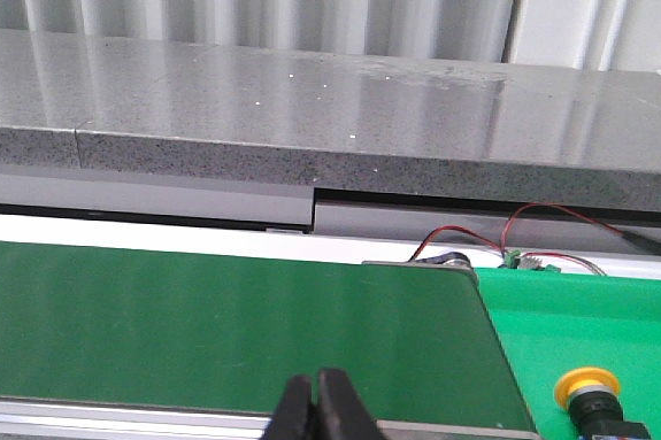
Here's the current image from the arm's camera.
If the photo is cropped starting at the upper edge, would the belt at x=201, y=333 be removed before the button at x=608, y=431?

yes

If the camera were centred on the belt at x=201, y=333 and should pan to centre the button at x=608, y=431, which pan direction would be an error, right or left?

left

If the camera were rotated 180 degrees about its viewing axis, would the belt at x=201, y=333 appear to the right of the gripper?

yes

